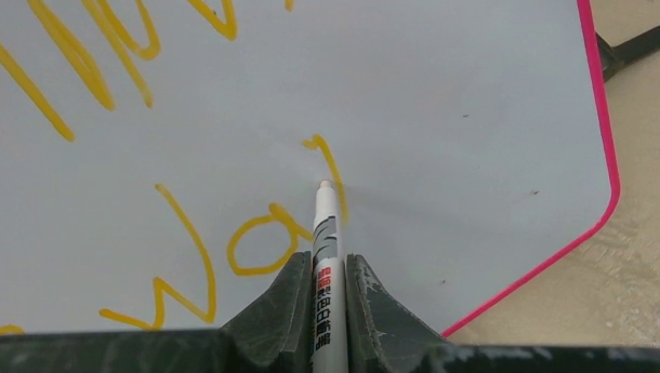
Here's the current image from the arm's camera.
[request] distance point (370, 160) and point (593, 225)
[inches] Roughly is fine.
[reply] 6 inches
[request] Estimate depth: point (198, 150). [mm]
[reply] 170 millimetres
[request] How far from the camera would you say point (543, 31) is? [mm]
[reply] 190 millimetres
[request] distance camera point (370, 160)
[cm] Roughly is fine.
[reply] 19 centimetres
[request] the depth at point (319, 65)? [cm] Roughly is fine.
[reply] 17 centimetres
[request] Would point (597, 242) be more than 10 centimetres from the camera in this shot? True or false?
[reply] true
